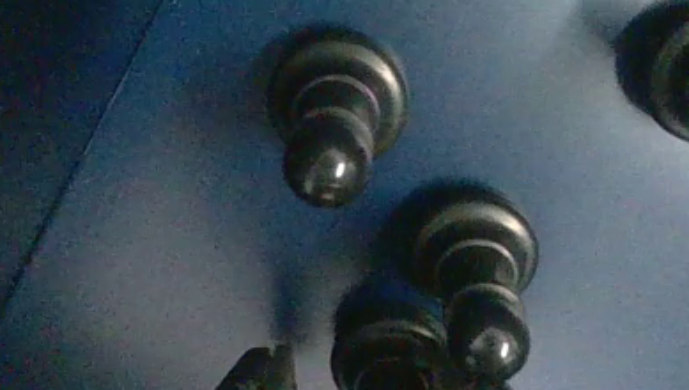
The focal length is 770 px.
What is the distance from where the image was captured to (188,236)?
0.10 m

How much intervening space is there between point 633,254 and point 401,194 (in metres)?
0.03

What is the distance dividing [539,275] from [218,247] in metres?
0.04

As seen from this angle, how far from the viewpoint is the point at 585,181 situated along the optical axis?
9.2 cm

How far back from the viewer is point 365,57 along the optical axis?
82mm

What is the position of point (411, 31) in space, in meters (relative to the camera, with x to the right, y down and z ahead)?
(0.008, -0.019, 0.085)

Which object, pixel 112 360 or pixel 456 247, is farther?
pixel 112 360

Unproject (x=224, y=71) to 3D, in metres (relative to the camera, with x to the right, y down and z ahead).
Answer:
(-0.014, -0.014, 0.089)

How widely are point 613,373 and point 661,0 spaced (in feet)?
0.16

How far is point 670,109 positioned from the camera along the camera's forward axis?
8.1 centimetres

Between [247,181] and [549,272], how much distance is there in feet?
0.13

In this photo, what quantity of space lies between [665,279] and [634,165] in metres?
0.02

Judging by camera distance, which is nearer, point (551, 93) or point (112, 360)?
point (551, 93)

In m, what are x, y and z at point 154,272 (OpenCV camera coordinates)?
(-0.025, 0.010, 0.102)

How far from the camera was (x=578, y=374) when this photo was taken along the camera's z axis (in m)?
0.10

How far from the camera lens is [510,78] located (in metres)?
0.09

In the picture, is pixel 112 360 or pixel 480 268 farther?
pixel 112 360

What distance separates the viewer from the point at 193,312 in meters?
0.10

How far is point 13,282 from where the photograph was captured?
3.99 inches

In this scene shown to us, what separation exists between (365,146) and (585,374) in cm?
5.2

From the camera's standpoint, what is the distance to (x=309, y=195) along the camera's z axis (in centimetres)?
7.0
